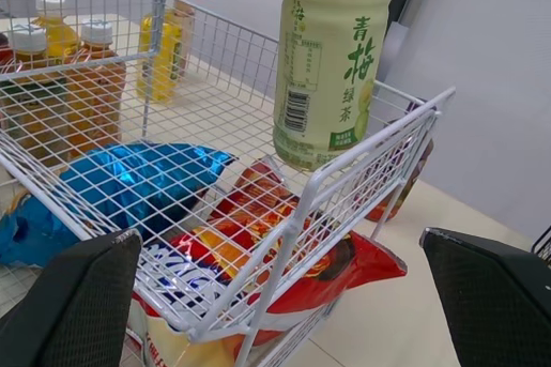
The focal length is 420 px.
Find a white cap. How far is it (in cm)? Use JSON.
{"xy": [96, 30], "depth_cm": 38.2}
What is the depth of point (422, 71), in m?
0.761
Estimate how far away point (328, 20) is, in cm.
20.1
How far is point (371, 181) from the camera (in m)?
0.230
